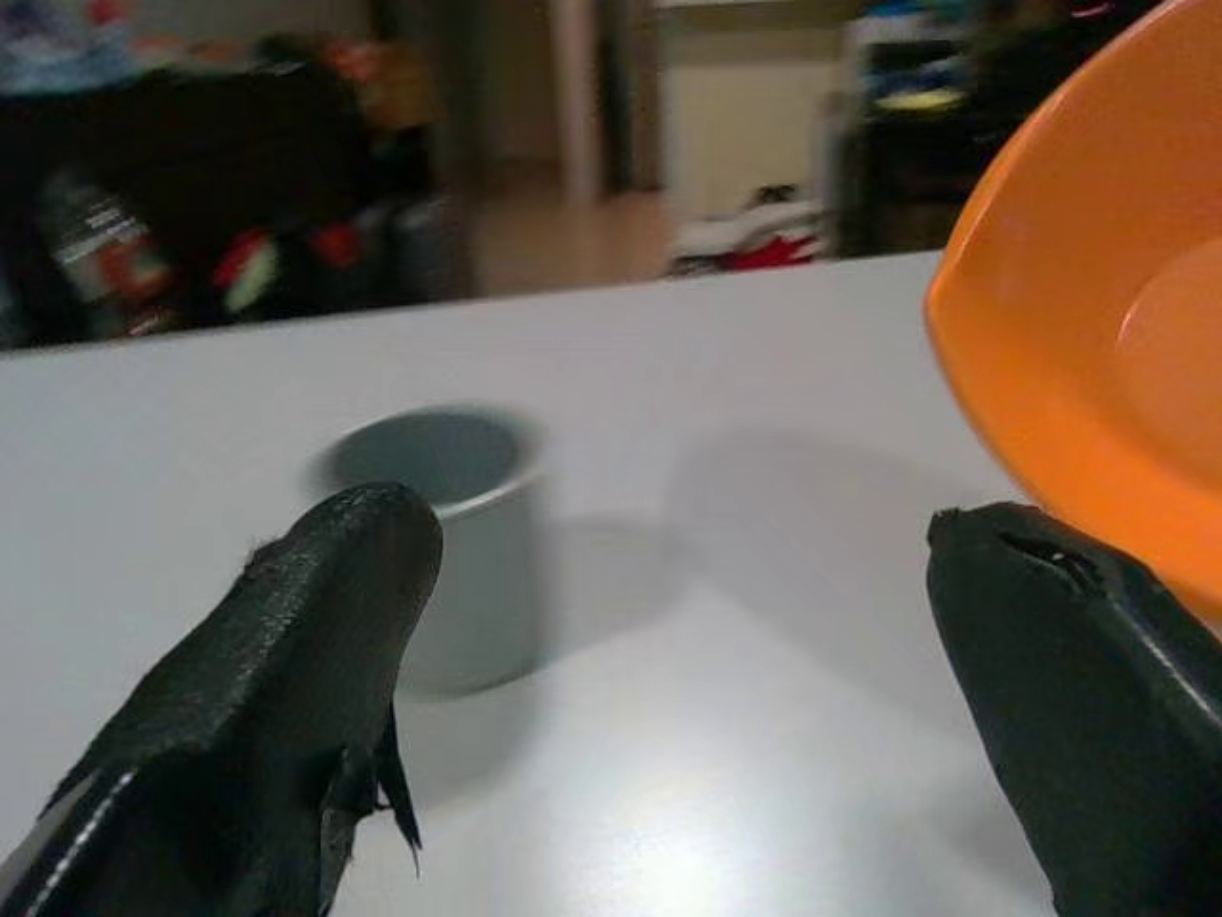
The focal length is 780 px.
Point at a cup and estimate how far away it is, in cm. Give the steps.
Position in the image: (499, 648)
Endpoints: (417, 410), (507, 680)
Span in the image = √((507 - 417)² + (680 - 410)²) = 285 px
Real span ≈ 10.5 cm
Distance from the camera = focal length · real span / span in the image = 780 · 10.5 / 285 = 28.7 cm
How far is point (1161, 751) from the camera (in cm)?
6.2
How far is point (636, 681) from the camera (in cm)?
27.6
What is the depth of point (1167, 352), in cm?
23.8
